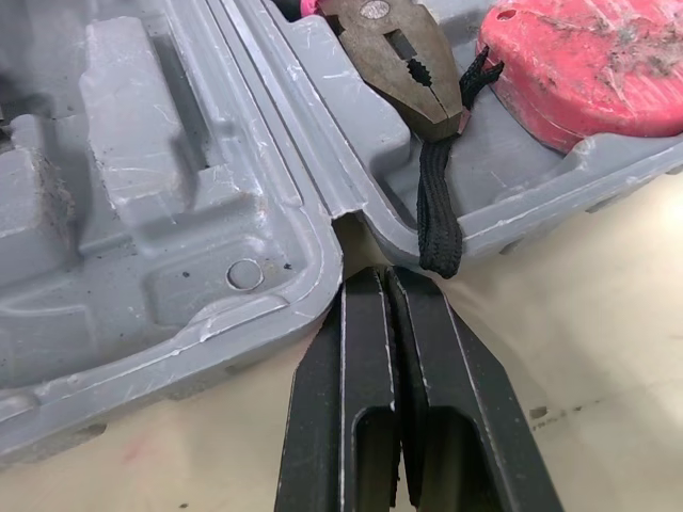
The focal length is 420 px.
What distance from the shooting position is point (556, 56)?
105 mm

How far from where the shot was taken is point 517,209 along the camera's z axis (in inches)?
3.42

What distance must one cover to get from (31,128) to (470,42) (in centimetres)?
11.5

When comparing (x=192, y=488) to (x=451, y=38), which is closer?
(x=192, y=488)

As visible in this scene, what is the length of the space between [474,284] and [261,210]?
1.97 inches

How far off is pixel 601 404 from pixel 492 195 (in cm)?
5.0

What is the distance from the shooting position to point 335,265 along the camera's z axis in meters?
0.077

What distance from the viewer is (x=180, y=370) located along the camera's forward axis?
6.7cm

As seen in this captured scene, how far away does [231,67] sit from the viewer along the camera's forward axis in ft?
0.336

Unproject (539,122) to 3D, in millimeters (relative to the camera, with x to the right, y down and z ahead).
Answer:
(49, -33, 103)

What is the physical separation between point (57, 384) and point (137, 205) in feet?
0.125

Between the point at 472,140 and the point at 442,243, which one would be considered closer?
the point at 442,243

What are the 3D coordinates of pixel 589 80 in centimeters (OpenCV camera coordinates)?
(6.0, -4.3, 10.1)

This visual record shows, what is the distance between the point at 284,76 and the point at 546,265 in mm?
77

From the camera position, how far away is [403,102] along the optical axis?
0.326 feet

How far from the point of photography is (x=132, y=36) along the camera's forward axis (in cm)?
10.8

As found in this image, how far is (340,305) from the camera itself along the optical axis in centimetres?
8.0

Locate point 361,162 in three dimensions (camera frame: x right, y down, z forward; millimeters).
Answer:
(4, -20, 89)

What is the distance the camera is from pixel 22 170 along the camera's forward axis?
0.291 feet

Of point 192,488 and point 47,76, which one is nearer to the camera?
point 192,488
